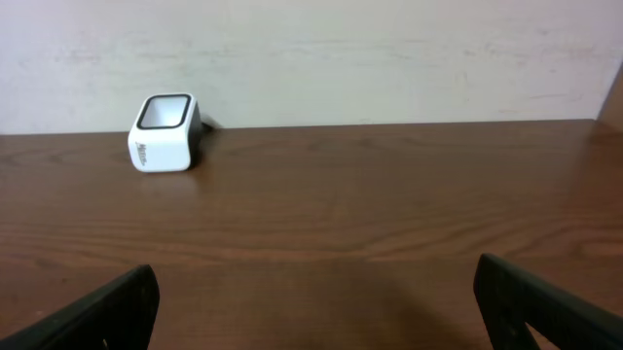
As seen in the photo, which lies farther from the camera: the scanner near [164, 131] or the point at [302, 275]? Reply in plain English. The more distant is the scanner near [164, 131].
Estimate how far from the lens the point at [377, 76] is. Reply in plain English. Close to 57.6 centimetres.
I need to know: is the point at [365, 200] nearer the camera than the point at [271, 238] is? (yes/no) No
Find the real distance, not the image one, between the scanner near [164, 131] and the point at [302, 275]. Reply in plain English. ~30.5 centimetres
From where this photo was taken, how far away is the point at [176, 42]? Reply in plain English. I'd say 54.7 centimetres.
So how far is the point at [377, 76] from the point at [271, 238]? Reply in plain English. Looks like 37.5 centimetres.
